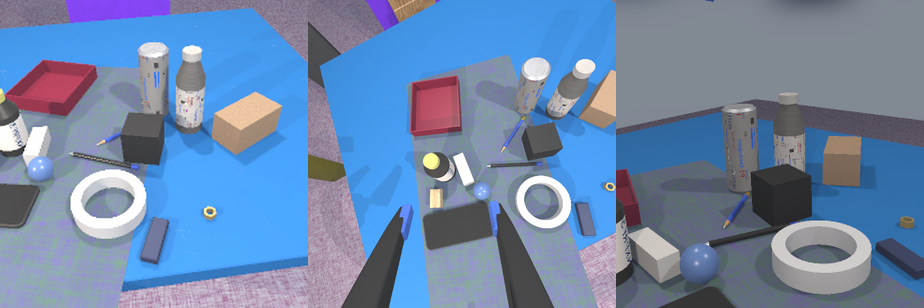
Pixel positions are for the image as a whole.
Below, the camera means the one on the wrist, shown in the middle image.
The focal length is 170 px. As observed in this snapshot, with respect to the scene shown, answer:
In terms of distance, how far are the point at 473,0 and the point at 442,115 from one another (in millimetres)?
439

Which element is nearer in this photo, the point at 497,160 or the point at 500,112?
the point at 497,160

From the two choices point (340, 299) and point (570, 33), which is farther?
point (340, 299)

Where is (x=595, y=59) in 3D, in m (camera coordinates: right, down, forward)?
(0.351, -0.250, 0.458)

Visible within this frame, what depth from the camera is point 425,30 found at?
59.3cm

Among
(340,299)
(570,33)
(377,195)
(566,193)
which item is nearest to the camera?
(566,193)

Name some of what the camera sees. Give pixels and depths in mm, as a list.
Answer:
- pen (515, 164): 409 mm
- block (464, 169): 406 mm
- bottle (439, 167): 346 mm
- phone (458, 225): 392 mm
- ball (481, 190): 374 mm

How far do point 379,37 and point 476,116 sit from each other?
0.49m

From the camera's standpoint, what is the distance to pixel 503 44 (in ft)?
1.71

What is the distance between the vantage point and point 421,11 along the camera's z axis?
622mm

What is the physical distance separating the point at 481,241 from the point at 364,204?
0.31 meters

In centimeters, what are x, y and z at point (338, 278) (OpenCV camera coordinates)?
(-93.1, 93.5, 130.7)

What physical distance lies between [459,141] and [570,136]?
26.6cm

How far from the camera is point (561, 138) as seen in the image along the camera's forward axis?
1.365 ft

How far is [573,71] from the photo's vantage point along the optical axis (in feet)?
1.01

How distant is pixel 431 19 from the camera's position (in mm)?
603

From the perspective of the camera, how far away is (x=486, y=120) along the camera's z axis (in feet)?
1.51

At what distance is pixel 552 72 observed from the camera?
0.47m
